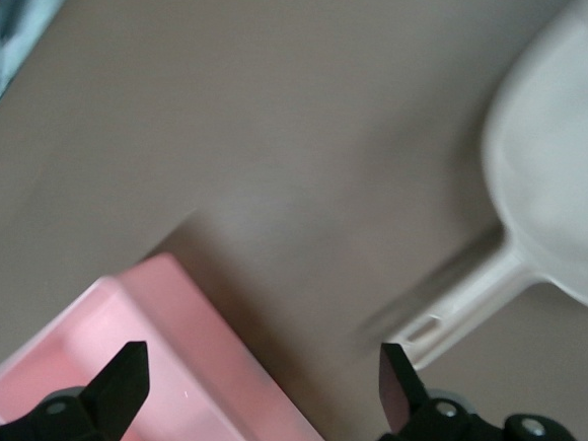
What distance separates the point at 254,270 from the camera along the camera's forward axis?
41.6cm

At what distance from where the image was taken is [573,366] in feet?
1.209

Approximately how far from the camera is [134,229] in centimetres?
43.6

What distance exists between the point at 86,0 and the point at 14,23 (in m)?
0.092

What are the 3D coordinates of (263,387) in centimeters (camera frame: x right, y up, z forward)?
(-3.2, -17.5, 41.1)

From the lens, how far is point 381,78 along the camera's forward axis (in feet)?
1.131

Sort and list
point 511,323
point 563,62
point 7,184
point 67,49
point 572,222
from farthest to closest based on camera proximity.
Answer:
point 7,184 > point 67,49 > point 511,323 > point 572,222 > point 563,62

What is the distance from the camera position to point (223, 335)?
412 mm

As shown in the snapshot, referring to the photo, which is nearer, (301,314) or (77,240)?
(301,314)

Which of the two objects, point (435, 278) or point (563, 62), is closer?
point (563, 62)

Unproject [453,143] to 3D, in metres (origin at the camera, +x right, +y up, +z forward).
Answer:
(0.140, 0.068, 0.344)

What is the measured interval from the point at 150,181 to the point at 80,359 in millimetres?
264

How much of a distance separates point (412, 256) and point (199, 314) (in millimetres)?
220

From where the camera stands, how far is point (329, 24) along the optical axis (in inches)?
13.51

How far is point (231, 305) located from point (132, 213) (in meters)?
0.150

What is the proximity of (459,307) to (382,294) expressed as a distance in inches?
2.91

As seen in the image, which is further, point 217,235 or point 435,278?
point 217,235

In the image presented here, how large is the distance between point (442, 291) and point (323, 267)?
4.57 inches

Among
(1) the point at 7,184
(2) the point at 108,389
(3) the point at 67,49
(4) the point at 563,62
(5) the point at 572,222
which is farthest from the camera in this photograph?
(1) the point at 7,184

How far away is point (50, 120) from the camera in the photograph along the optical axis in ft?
1.402

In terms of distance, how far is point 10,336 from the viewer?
518 mm

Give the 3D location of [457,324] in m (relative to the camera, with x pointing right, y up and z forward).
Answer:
(0.149, -0.095, 0.358)

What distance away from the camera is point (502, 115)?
0.324 m
